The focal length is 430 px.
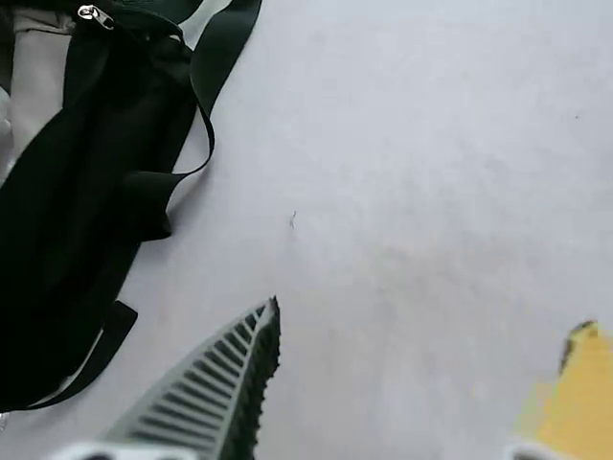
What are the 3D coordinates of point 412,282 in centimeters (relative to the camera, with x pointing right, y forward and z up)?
(5.8, 23.9, -2.8)

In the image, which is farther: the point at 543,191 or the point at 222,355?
the point at 543,191

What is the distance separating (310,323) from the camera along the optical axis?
0.252m

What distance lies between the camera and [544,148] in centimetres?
24.6

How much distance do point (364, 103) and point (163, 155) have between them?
174mm

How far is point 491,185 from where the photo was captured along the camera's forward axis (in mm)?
247

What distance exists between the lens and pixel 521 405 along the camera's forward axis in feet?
0.657

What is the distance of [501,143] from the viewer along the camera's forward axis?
25.7cm

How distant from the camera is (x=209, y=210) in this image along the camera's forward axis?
0.323 metres

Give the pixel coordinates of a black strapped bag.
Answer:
[77,172]

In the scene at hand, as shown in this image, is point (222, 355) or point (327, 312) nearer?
point (222, 355)

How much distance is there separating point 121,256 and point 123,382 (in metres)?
0.096

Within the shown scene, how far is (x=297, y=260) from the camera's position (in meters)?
0.273

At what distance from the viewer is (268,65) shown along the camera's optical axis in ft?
1.235

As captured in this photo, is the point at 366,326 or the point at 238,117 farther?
the point at 238,117

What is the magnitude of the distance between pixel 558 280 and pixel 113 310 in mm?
288

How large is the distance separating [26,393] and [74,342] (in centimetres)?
4.6

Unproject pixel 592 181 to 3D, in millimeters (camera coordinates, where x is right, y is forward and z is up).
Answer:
(149, 227, 26)
